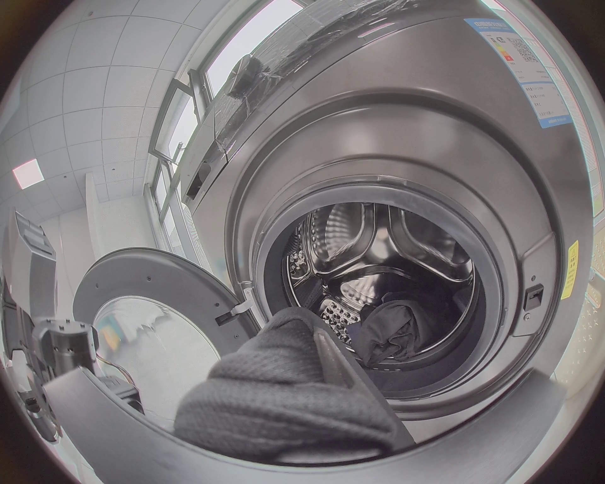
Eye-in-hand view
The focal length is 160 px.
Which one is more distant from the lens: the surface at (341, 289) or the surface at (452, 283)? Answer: the surface at (341, 289)
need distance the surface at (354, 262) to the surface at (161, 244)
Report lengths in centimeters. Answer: 352.4 cm
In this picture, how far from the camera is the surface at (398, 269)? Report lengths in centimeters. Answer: 39.0 cm
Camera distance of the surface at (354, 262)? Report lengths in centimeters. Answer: 45.7 cm
